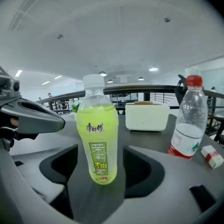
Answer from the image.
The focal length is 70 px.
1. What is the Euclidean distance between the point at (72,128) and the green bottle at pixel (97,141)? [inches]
approximately 13.5 in
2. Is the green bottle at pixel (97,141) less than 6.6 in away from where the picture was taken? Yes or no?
yes
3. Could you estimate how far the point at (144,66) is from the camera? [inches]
approximately 153.5 in
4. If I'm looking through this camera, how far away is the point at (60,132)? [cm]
approximately 30.6 cm
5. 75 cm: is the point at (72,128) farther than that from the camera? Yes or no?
no
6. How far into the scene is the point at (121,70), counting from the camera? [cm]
approximately 468.6 cm
